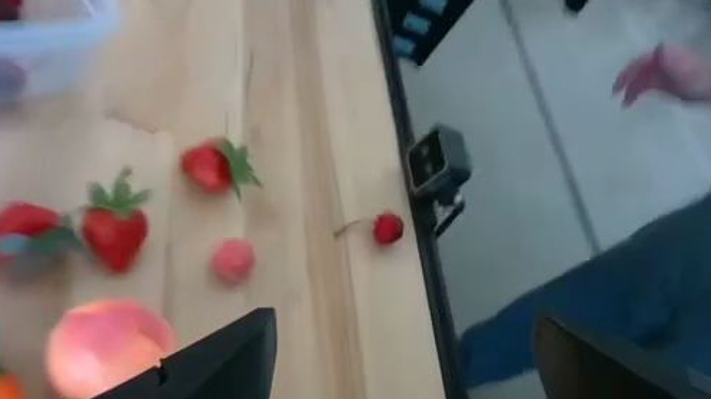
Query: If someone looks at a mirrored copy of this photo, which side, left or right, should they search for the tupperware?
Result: right
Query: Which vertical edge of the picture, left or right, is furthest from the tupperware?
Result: right
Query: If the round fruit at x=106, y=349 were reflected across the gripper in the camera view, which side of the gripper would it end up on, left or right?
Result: right
